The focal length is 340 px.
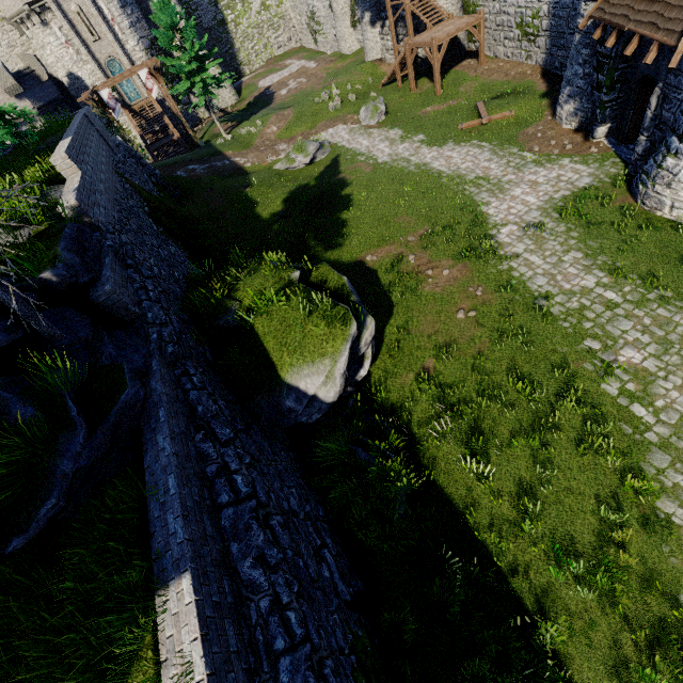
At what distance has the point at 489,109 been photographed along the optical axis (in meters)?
20.6

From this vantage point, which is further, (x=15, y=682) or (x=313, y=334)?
(x=313, y=334)

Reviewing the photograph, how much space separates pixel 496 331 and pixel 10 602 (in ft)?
39.3

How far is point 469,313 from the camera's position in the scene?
11.6 m

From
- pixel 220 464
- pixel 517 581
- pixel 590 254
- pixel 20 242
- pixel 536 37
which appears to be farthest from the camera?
pixel 536 37

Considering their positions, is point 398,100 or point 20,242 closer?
point 20,242

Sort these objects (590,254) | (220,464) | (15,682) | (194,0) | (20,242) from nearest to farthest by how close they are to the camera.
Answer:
(15,682) < (220,464) < (20,242) < (590,254) < (194,0)

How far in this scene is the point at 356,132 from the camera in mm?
25453

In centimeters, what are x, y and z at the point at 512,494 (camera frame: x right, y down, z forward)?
(402, 360, 802)

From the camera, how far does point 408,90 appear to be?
26.8 m

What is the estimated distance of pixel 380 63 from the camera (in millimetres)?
32562

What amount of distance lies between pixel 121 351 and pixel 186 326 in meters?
2.30

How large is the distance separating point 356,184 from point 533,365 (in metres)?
15.3

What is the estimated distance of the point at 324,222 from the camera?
1830cm

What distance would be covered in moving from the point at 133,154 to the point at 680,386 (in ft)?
91.6

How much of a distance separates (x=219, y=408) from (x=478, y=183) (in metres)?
15.7

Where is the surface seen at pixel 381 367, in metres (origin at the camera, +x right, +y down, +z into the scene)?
(1.34, 0.88, 11.48)

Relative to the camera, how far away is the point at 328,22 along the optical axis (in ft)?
139

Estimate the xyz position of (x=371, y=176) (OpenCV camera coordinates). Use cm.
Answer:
(181, -982, 2034)

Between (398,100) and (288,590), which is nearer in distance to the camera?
(288,590)

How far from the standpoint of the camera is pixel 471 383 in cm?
1009

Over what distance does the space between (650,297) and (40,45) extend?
53.2m

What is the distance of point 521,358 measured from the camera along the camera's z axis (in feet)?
33.1
